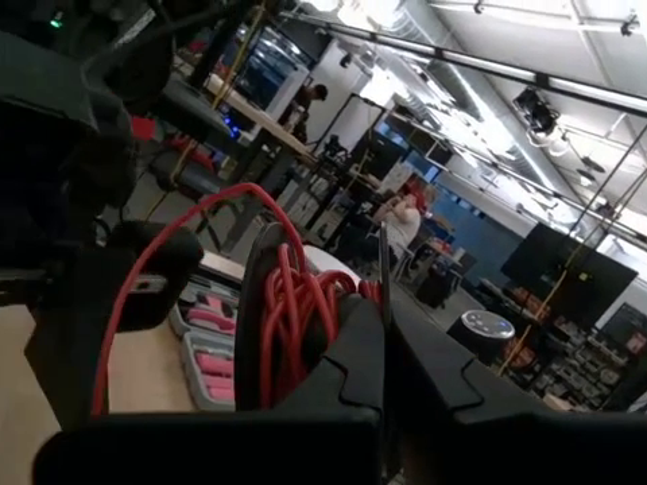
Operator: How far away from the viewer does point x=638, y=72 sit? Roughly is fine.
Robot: Roughly 317 cm from the viewpoint.
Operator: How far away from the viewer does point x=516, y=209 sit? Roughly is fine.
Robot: Roughly 506 cm from the viewpoint.
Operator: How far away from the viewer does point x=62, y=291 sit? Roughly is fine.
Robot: Roughly 19 cm from the viewpoint.
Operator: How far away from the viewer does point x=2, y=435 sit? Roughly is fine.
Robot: Roughly 34 cm from the viewpoint.
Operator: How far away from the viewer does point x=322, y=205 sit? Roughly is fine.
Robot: Roughly 459 cm from the viewpoint.
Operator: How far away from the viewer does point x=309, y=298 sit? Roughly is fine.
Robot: Roughly 12 cm from the viewpoint.
